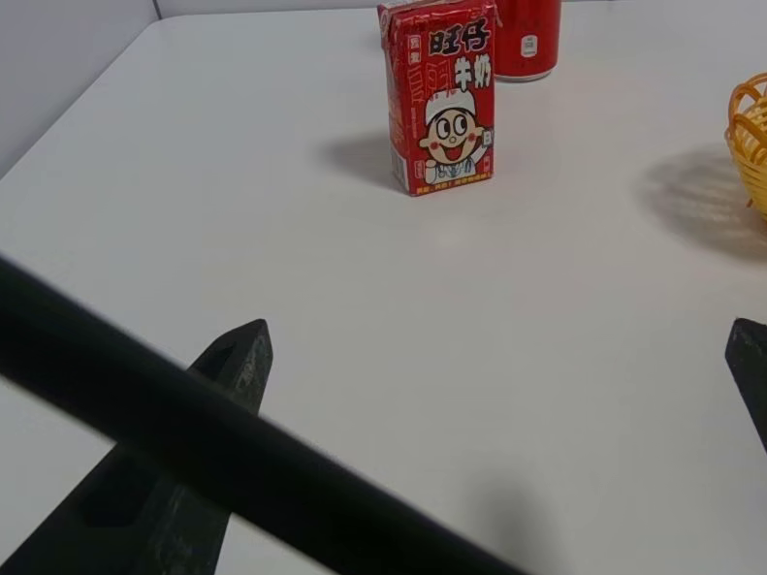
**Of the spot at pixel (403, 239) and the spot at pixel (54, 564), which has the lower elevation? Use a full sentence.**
The one that's lower is the spot at pixel (403, 239).

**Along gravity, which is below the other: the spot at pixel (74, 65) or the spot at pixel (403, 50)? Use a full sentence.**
The one that's lower is the spot at pixel (74, 65).

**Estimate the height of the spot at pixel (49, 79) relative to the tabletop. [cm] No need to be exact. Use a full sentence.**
Measured up from the tabletop, the spot at pixel (49, 79) is at 2 cm.

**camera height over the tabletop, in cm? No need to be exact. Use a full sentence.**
The camera is 17 cm above the tabletop.

